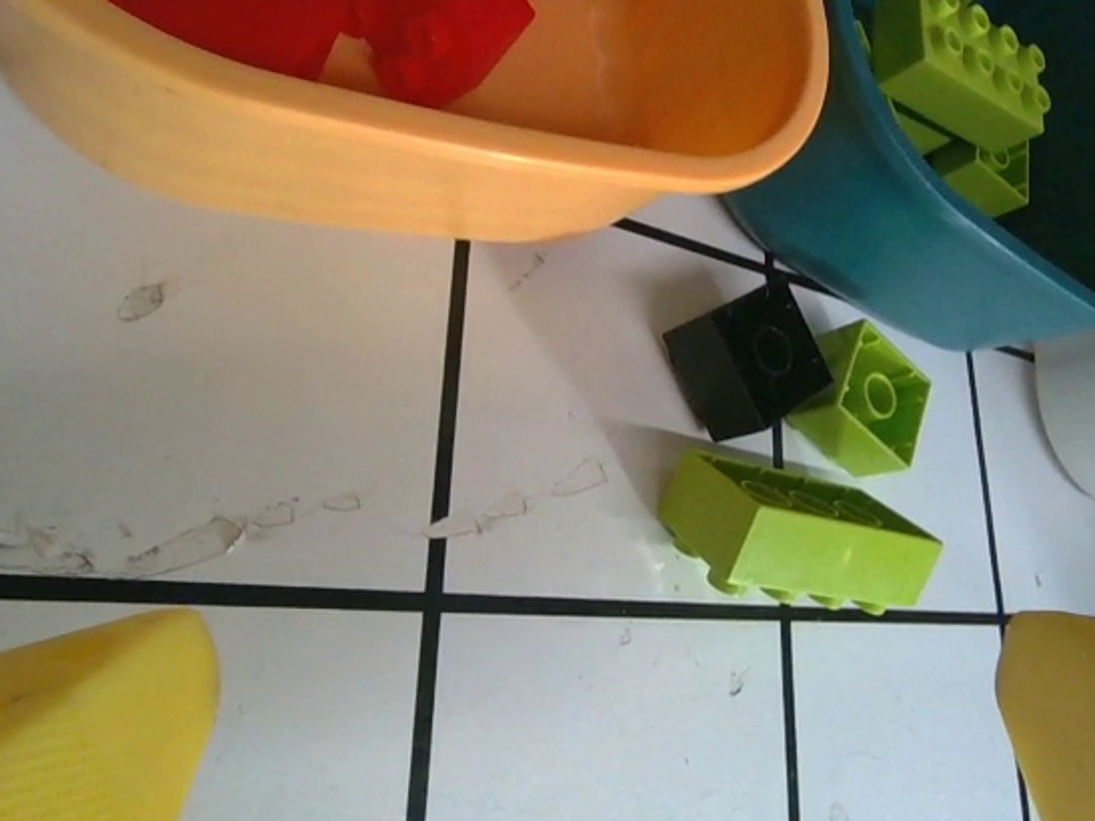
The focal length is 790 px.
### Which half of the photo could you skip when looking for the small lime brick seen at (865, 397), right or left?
left

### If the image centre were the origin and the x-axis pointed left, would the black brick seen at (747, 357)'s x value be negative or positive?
negative

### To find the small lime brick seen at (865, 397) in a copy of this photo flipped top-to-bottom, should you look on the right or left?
right

